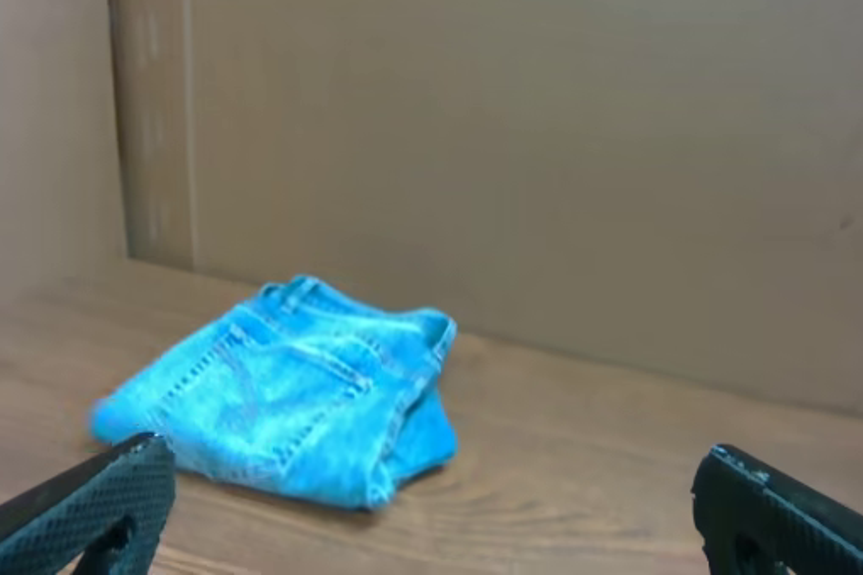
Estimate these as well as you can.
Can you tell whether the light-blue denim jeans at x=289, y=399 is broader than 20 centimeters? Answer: Yep.
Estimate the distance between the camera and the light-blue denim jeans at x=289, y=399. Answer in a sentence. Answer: In camera coordinates, the light-blue denim jeans at x=289, y=399 have a depth of 42.9 centimeters.
